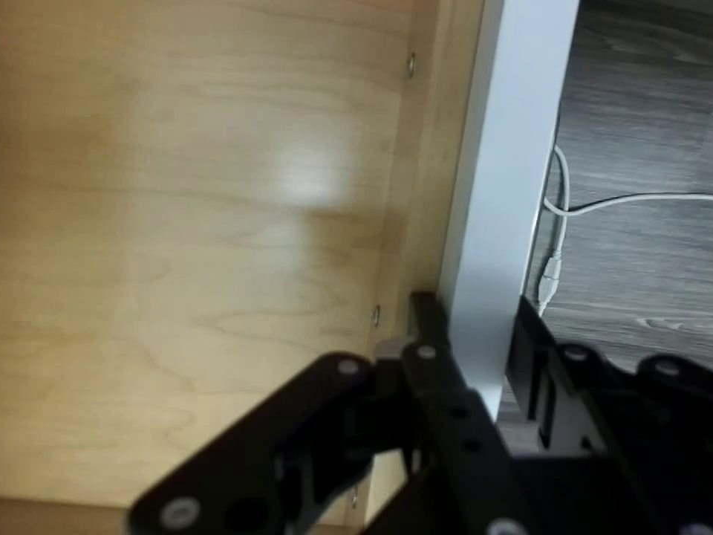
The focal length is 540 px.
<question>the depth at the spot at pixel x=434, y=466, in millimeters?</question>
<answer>86 mm.</answer>
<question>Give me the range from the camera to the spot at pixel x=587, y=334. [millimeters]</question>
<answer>1071 mm.</answer>
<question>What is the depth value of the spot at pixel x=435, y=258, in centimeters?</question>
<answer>16.1 cm.</answer>
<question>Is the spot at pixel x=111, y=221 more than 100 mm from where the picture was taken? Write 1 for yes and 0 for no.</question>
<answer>1</answer>
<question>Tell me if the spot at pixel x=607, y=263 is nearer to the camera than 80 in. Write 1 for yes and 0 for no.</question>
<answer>1</answer>
